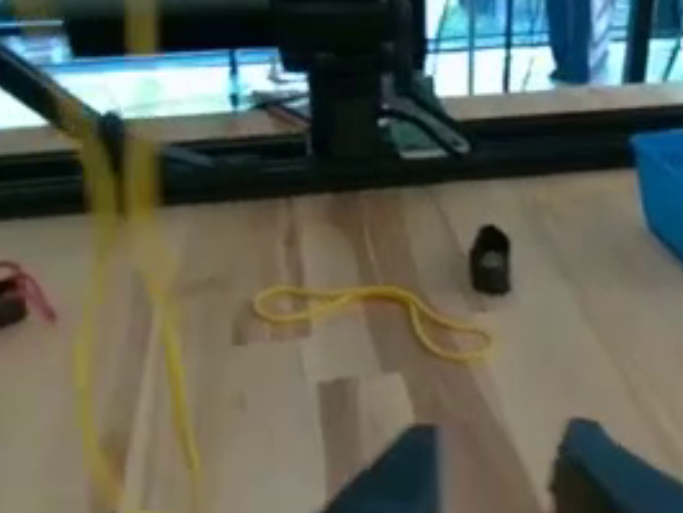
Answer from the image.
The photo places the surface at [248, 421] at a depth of 15.8 in.
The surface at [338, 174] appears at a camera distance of 24.1 in.
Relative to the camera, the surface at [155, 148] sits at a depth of 24.1 in.
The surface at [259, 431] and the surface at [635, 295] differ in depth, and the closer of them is the surface at [259, 431].
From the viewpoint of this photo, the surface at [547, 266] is 19.9 in away.
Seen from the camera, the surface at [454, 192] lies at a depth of 23.9 in.
